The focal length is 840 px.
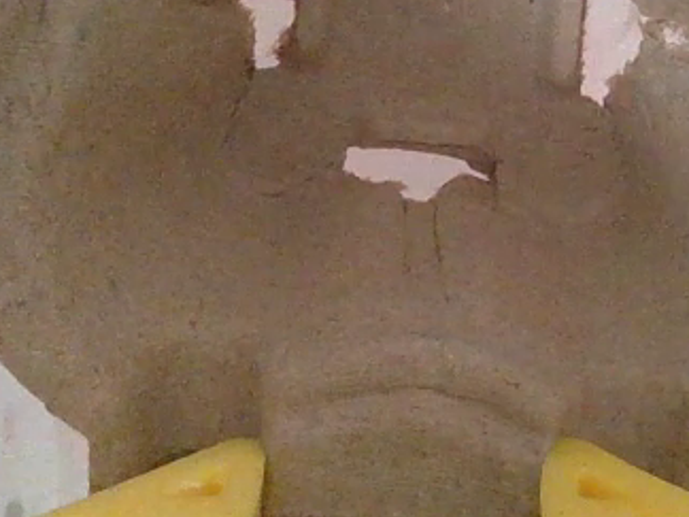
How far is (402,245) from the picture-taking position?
0.324 feet

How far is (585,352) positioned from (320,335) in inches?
1.13

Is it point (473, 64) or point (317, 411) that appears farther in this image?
point (473, 64)

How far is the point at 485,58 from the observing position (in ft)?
0.35

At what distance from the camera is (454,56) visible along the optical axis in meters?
0.11

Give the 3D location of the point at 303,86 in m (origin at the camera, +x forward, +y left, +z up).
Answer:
(0.108, 0.005, 0.022)

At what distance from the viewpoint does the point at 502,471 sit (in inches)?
3.23

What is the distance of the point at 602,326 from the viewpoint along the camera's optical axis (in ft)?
0.31

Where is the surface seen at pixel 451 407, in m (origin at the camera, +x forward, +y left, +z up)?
(0.082, -0.010, -0.014)

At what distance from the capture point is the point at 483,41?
10.5 centimetres

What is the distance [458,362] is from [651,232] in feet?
0.11

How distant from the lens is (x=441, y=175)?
11.0 cm

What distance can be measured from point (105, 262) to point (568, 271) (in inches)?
2.10

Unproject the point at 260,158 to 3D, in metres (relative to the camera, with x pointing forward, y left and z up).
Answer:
(0.108, 0.011, 0.013)

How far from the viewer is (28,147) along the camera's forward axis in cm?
8.4

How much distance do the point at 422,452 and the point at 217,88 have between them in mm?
50

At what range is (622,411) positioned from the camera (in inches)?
3.55

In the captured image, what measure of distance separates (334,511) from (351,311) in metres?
0.02

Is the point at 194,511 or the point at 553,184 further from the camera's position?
the point at 553,184

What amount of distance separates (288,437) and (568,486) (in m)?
0.03

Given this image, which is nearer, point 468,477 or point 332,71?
point 468,477
